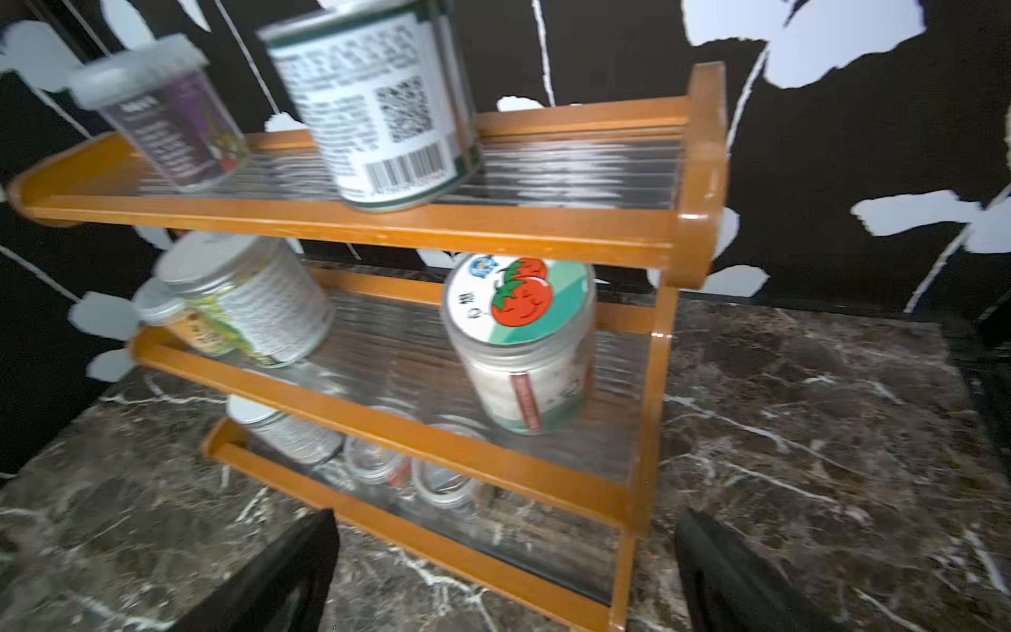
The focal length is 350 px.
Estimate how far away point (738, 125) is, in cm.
34.3
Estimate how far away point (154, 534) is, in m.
0.409
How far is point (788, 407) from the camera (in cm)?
35.4
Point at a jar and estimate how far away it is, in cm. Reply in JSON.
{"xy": [517, 304], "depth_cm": 18.0}
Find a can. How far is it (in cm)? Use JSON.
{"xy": [366, 60], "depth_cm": 12.0}
